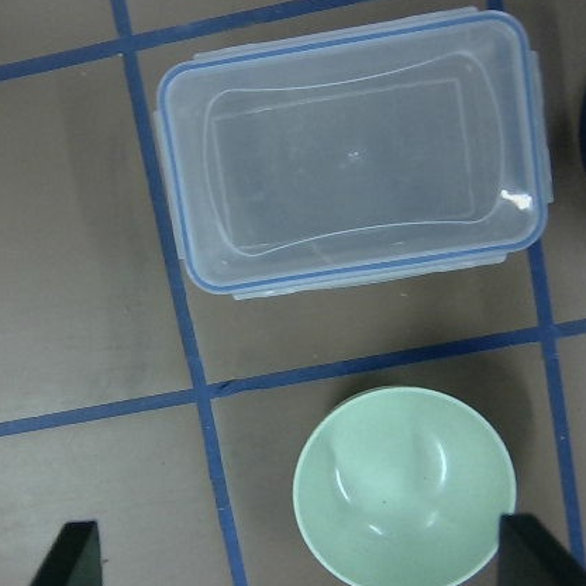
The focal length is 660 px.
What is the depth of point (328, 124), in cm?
38.4
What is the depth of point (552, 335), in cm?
44.1
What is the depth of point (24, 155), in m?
0.444
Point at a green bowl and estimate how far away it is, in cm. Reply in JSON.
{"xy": [404, 479], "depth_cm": 45.5}
